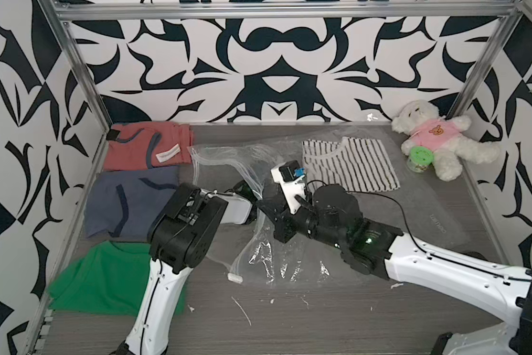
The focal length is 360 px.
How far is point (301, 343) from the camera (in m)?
0.811
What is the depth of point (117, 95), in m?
1.173
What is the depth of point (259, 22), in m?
0.988
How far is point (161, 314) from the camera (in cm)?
62.4
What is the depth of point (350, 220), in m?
0.576
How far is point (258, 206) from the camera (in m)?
0.745
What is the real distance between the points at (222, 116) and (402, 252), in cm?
83.1
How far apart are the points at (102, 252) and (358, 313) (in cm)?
64.1
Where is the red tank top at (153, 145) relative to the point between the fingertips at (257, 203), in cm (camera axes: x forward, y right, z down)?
36.8, -33.0, -13.7
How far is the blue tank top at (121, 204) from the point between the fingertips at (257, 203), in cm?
45.7
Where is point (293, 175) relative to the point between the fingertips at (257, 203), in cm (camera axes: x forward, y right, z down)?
-10.6, 6.6, -6.2
